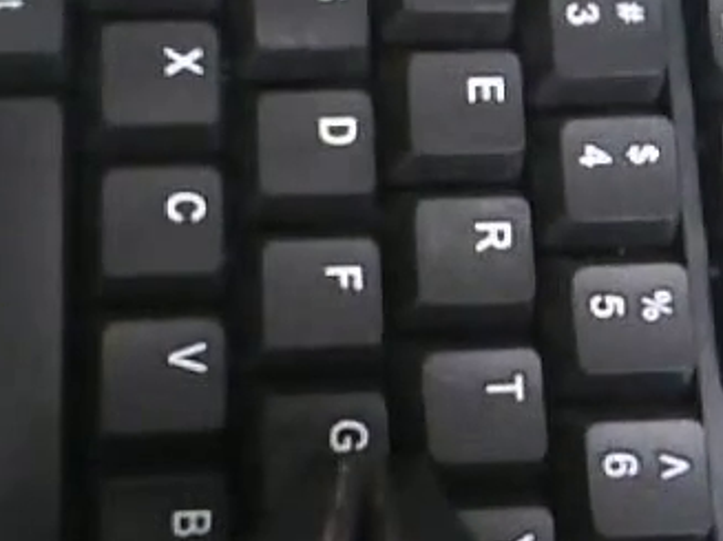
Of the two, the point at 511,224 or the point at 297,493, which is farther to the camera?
the point at 511,224

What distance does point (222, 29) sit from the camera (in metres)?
0.140

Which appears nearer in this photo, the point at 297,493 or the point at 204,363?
the point at 297,493

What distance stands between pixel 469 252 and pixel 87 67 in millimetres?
53

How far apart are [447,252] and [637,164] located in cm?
2.7

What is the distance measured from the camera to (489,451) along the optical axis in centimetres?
13.0

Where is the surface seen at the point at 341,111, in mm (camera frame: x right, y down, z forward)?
(-3, -20, 137)

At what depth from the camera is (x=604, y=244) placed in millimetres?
137

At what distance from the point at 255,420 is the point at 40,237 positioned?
0.112ft

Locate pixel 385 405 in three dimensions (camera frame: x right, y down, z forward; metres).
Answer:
(0.003, 0.016, 0.131)

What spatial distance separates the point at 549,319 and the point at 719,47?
0.137 feet

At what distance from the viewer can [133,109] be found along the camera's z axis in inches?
5.32

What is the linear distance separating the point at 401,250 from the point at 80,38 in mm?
49

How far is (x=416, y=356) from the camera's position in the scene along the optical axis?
13.2 centimetres

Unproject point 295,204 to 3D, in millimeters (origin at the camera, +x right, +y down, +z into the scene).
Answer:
(-8, -8, 135)

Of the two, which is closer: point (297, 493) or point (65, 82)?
point (297, 493)

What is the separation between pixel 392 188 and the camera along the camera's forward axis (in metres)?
0.137

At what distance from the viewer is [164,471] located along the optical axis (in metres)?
0.128

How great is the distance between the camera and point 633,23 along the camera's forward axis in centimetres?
14.1

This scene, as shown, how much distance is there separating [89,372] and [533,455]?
54 mm

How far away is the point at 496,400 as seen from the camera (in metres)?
0.131
